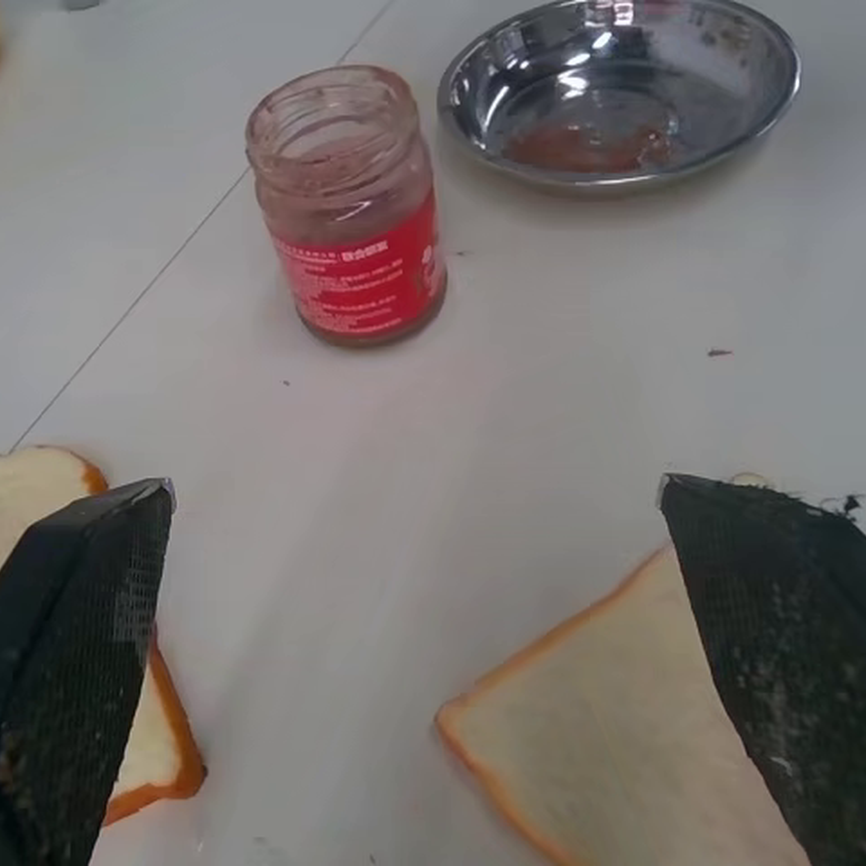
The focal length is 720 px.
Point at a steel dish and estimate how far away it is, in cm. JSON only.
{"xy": [619, 91], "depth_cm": 31.5}
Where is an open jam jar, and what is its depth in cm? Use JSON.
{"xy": [347, 206], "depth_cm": 20.9}
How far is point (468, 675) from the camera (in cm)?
18.8
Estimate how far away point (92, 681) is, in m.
0.073
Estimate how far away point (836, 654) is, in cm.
6.5
